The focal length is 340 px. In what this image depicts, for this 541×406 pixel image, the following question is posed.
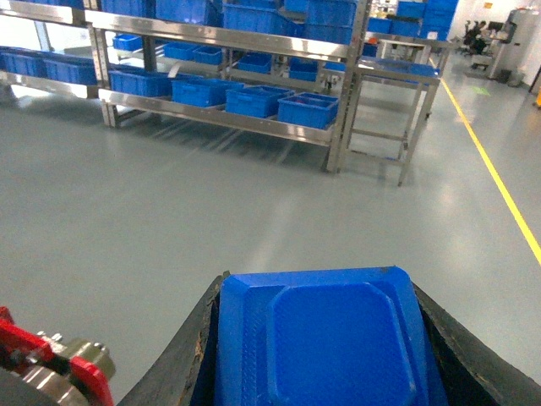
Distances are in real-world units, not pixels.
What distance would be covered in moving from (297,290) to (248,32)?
7.843ft

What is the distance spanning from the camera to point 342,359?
0.068m

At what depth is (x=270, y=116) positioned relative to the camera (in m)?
2.504

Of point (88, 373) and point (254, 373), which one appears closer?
point (254, 373)

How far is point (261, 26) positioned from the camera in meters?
2.173

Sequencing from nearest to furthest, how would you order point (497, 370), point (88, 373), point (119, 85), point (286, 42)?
1. point (497, 370)
2. point (88, 373)
3. point (286, 42)
4. point (119, 85)

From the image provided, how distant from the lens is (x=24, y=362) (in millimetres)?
373

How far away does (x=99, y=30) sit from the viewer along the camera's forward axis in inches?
98.53

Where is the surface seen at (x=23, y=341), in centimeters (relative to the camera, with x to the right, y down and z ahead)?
(-28.1, 14.2, 37.3)

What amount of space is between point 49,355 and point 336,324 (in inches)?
16.41

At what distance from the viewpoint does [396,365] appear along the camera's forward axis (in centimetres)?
6.9

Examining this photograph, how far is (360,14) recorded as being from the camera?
2042 mm

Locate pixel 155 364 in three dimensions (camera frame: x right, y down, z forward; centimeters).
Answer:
(-2.4, 2.9, 6.5)

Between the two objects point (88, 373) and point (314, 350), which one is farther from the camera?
point (88, 373)

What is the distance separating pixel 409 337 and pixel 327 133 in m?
2.360

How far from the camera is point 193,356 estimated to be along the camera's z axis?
65 millimetres

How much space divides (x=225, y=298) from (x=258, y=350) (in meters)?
0.013
